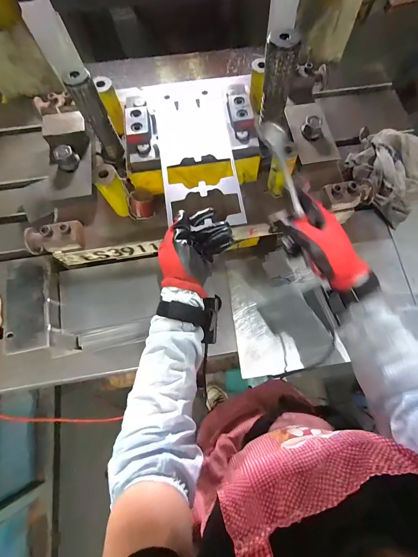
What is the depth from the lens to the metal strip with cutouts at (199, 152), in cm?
45.7
